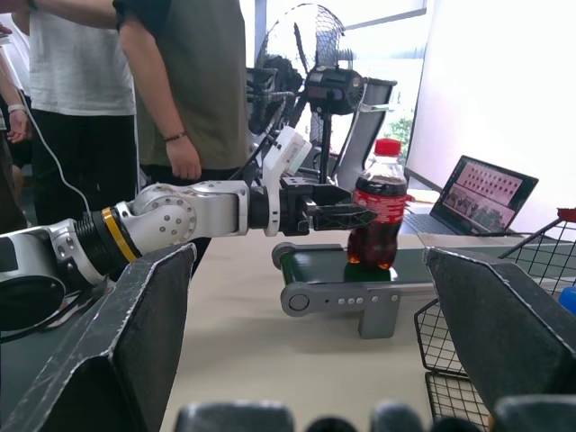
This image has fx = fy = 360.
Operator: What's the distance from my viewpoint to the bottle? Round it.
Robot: About 40 cm.
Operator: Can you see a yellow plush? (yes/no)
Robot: No.
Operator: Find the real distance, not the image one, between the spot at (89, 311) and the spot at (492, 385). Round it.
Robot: About 8 cm.
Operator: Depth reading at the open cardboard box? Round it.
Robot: This photo doesn't show any open cardboard box.
